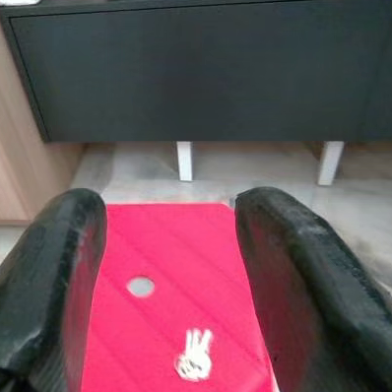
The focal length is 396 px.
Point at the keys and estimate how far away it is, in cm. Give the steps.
Position in the image: (194, 355)
Edge pixels: (193, 381), (194, 328)
Apparent span = sqrt((194 - 193)**2 + (381 - 328)**2) = 53 px
Actual span ~ 5.0 cm
Depth = focal length * actual span / apparent span = 396 * 5.0 / 53 = 37.4 cm
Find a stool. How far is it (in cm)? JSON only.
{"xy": [156, 238], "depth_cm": 48.9}
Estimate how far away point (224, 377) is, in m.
0.357
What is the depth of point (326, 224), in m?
0.072
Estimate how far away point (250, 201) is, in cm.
9.2
